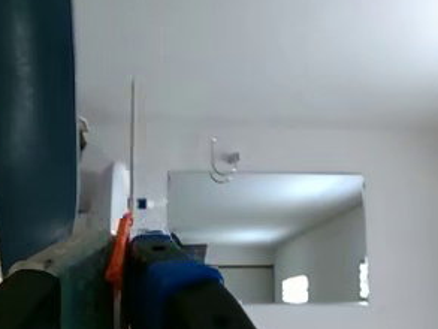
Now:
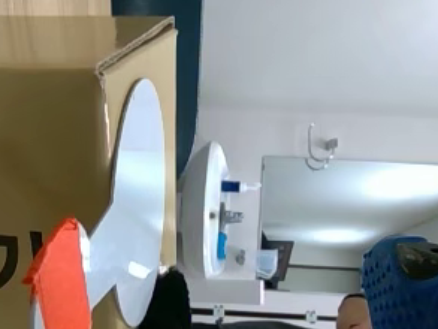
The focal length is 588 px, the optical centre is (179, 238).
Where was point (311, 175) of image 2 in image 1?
[217, 188]
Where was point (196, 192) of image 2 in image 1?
[103, 212]
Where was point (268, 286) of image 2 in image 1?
hidden
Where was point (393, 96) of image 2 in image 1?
[289, 110]
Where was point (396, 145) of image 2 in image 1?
[295, 156]
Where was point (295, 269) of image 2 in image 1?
hidden
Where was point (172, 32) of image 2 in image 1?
out of view
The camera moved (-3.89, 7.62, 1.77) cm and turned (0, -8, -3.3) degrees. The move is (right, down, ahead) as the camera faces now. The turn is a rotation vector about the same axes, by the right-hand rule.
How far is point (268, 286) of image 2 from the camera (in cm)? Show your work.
In image 1: hidden, so can't triangulate
Depth ≈ 309.5 cm
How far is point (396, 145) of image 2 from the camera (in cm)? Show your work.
In image 1: (295, 156)
Lens distortion: small
Without the rotation = (295, 156) rotated by (0, 8, 3.3) degrees = (388, 162)
Disparity in y = 162 - 145 = 17 px
Pixels from centre = 162 - 238 = -76 px
Depth = (focal length · move down - pixels from centre · move ahead) / disparity = (588 · 7.62 - (-76) · 1.77) / 17 = (4480.56 - (-134.52)) / 17 = 4615.08 / 17 = 271.5 cm
